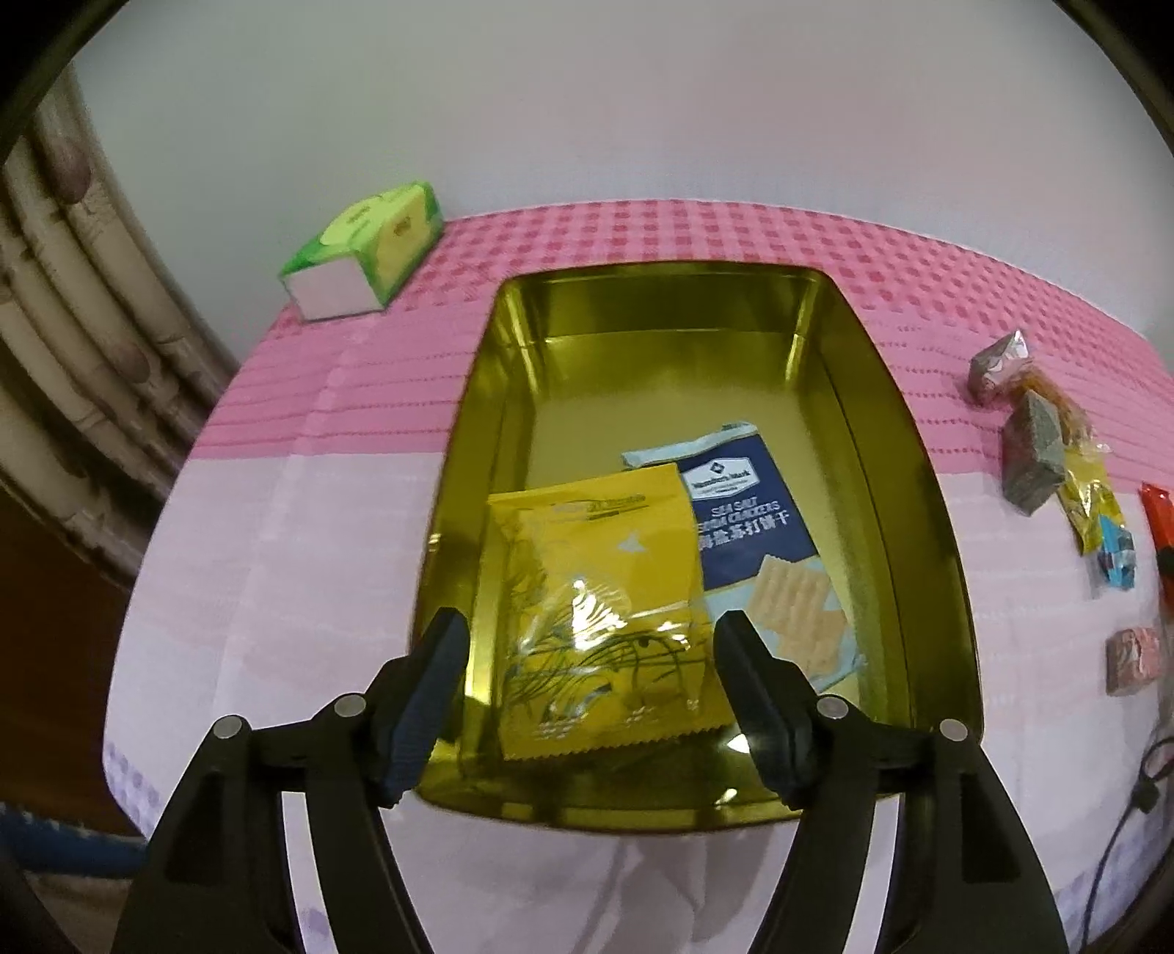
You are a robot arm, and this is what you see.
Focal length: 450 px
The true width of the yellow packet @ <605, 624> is 2.5 inches.
